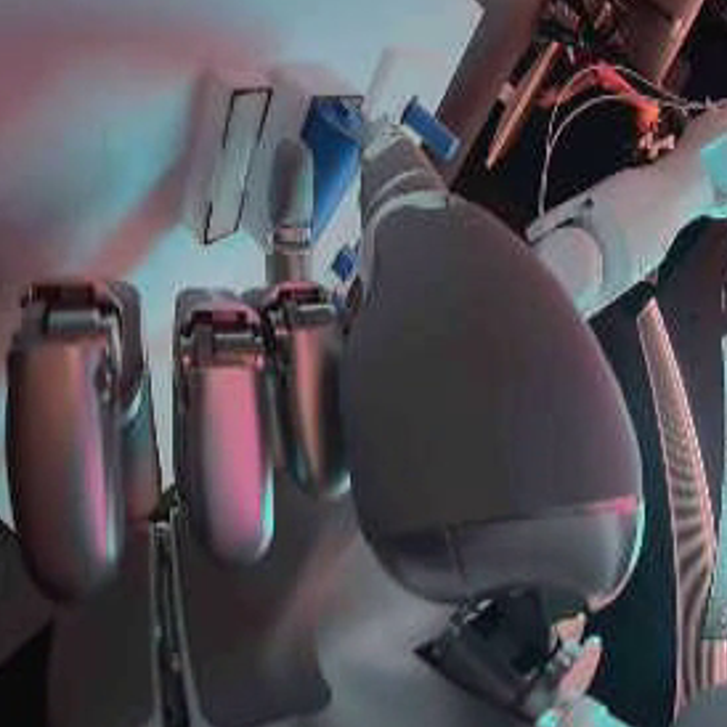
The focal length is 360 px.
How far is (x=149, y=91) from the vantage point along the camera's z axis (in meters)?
0.078

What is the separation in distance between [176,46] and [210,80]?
0.058ft

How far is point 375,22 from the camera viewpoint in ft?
0.456

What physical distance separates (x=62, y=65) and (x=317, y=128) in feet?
0.294

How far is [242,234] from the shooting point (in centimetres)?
16.8

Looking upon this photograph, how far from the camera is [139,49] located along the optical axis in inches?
2.60

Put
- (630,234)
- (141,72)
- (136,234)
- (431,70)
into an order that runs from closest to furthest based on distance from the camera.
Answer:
1. (141,72)
2. (136,234)
3. (431,70)
4. (630,234)

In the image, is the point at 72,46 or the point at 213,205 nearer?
the point at 72,46

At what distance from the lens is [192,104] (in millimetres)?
93

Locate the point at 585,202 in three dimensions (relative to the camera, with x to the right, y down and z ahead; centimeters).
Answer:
(26.1, -13.5, 34.9)

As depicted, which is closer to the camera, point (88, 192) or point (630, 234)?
point (88, 192)

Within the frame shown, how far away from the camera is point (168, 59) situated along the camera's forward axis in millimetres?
76

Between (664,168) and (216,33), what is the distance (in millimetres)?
525

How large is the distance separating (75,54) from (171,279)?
94mm

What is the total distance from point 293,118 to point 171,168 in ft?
0.156

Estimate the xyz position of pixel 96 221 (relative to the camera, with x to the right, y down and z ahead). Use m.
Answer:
(-0.086, -0.032, 0.091)

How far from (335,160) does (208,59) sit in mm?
57

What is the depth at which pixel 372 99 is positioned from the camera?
0.587 ft

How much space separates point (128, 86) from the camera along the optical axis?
7.1cm

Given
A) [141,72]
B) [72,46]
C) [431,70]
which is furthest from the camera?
[431,70]

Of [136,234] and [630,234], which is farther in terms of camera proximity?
[630,234]

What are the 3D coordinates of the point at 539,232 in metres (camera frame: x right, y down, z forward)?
(0.200, -0.109, 0.360)

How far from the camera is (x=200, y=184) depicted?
0.113 metres
